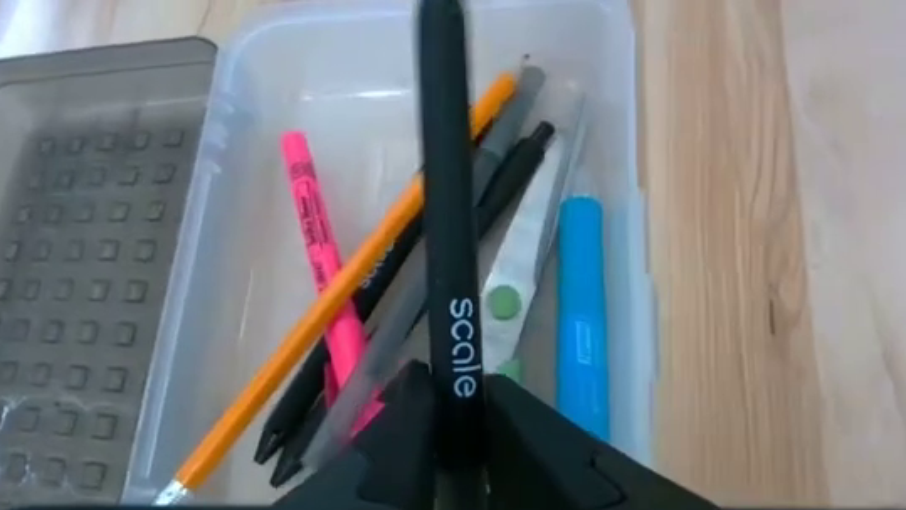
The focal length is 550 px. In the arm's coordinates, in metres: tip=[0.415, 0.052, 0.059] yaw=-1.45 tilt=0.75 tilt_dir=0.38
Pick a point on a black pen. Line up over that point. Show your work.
Black pen: at (446, 219)
Spot straight below the gripper: (465, 403)
Error right in the picture ≈ 0.001 m
Error up in the picture ≈ 0.027 m
Picture right, in the arm's axes = (cos(yaw), sin(yaw)) = (cos(-1.45), sin(-1.45)) = (0.121, -0.993)
Picture up, in the arm's axes = (-sin(yaw), cos(yaw)) = (0.993, 0.121)
Move = error right * picture right + error up * picture up = 0.001 * (0.121, -0.993) + 0.027 * (0.993, 0.121) = (0.027, 0.002) m
Goal = tip + move = (0.415, 0.052) + (0.027, 0.002) = (0.442, 0.054) m
Distance to move = sqrt(0.027^2 + 0.002^2) = 0.027 m
Lined up to begin with (within 0.02 m)? 0.027 >= 0.02, so no
